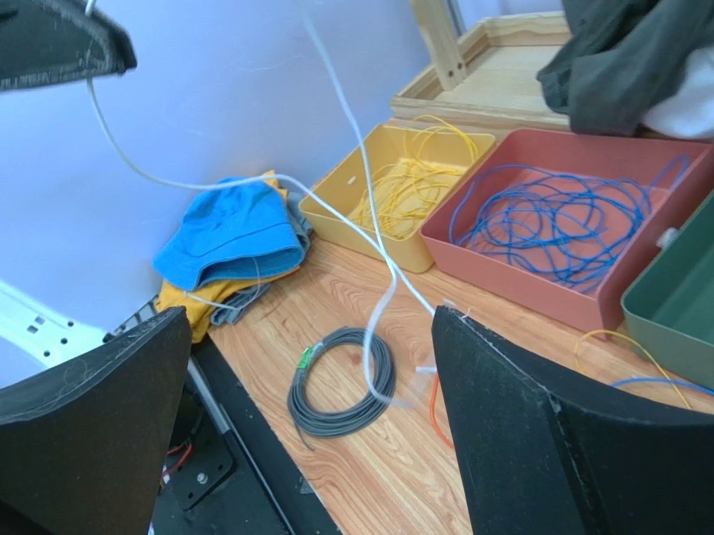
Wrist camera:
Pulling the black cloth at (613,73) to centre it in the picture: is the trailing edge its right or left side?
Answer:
right
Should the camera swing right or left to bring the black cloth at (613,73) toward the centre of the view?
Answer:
right
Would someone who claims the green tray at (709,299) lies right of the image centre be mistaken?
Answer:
no
